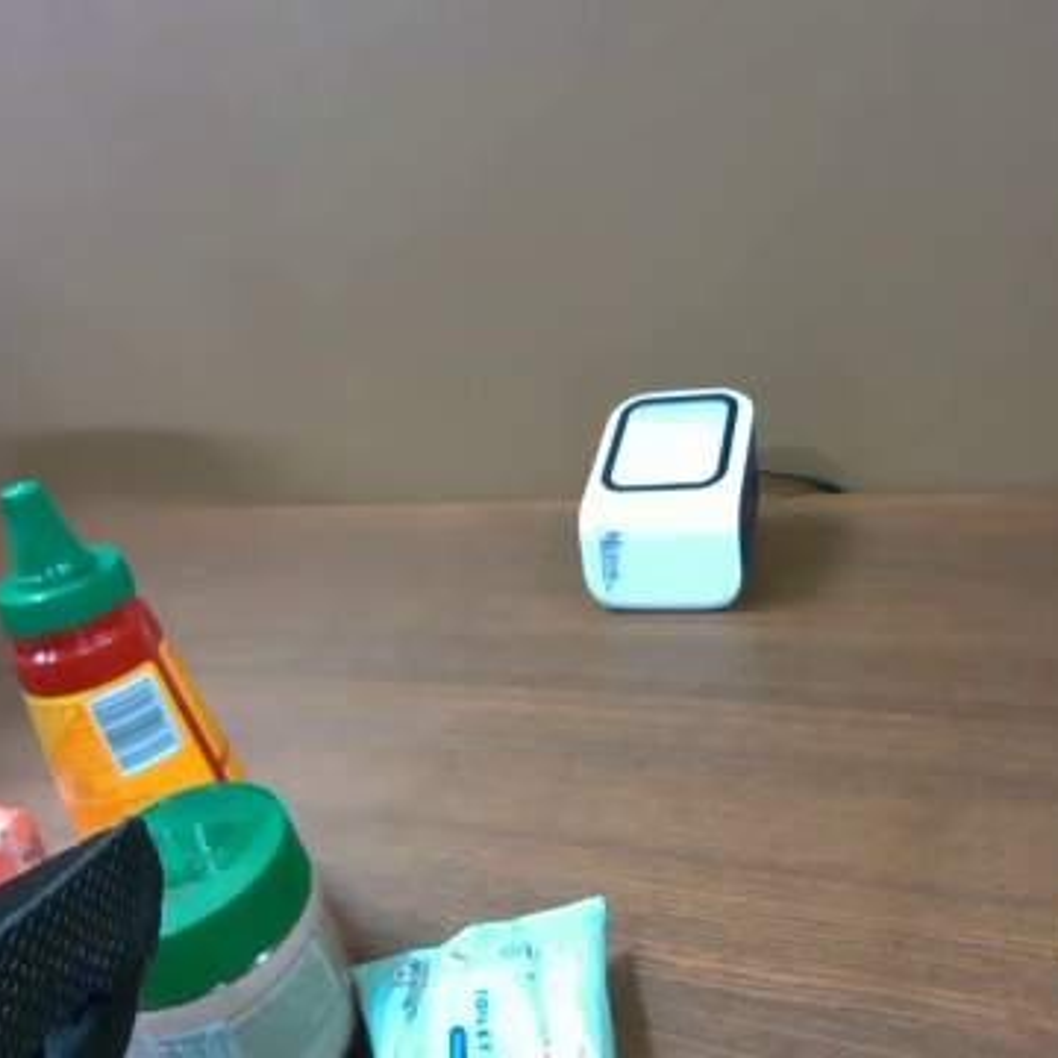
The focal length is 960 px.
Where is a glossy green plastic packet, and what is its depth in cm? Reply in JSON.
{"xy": [501, 994], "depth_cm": 27.0}
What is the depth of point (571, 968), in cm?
28.2
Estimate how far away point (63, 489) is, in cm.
87.0
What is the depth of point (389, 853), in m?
0.383
